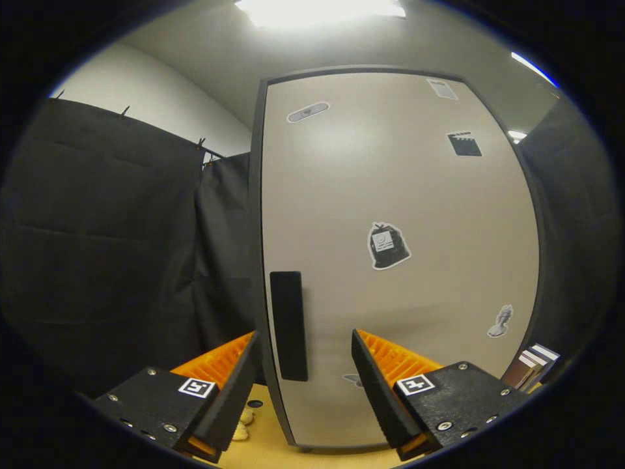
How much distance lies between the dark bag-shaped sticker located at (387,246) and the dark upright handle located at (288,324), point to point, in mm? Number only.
132
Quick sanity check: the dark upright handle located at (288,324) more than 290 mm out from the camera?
No.
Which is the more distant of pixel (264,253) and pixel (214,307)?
pixel (214,307)
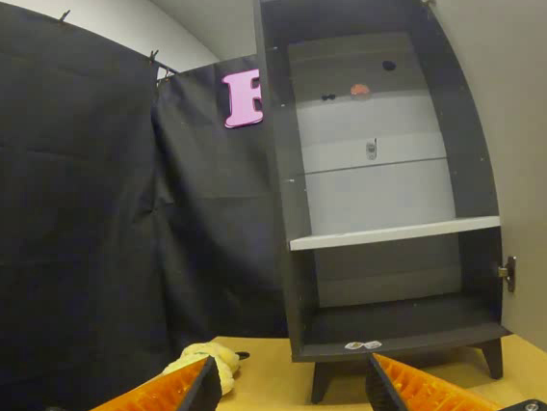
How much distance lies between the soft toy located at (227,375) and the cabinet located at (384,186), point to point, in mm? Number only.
556
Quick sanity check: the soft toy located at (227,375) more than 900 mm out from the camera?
No.
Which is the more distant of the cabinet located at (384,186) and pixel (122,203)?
pixel (122,203)
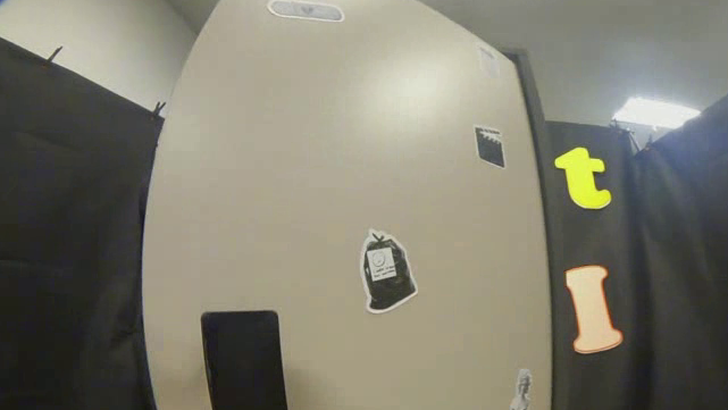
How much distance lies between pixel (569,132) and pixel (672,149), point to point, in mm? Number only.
438
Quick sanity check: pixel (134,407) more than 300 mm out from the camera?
Yes.
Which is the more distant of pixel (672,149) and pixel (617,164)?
pixel (617,164)
